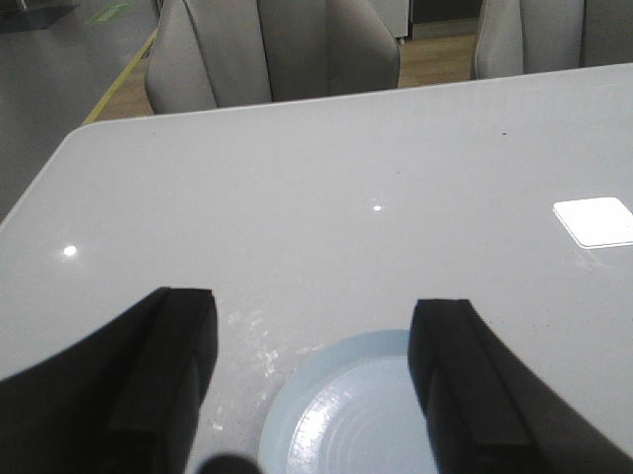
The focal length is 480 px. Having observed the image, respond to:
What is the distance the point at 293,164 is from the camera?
61.5cm

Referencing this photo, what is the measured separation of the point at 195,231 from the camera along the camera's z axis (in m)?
0.520

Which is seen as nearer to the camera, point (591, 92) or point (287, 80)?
point (591, 92)

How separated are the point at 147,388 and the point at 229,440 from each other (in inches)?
11.03

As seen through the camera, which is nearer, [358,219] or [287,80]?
[358,219]

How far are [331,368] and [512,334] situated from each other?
14.4 centimetres

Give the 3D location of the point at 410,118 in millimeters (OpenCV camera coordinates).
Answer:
(132, -137, 683)

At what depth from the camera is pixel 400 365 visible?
0.364 m

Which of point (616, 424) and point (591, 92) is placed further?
point (591, 92)

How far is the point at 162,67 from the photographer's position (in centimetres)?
87.3

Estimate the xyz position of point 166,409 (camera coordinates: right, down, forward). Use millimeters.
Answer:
(-24, 30, 76)

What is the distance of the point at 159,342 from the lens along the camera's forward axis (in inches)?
3.61

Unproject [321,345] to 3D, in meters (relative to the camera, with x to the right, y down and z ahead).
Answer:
(0.004, 0.104, 0.387)

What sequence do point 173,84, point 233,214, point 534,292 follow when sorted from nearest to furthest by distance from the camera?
point 534,292 → point 233,214 → point 173,84

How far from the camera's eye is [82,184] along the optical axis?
0.617 meters

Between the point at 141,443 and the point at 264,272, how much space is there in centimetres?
39.0

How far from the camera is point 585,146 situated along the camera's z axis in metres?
0.586

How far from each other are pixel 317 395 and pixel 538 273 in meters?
0.224

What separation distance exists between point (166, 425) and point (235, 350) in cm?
32.7

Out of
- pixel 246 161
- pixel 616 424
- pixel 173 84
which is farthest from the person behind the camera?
pixel 173 84

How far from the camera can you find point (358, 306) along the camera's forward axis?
1.364 feet

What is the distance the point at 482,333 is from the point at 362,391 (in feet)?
0.900

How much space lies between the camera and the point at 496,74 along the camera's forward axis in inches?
33.57
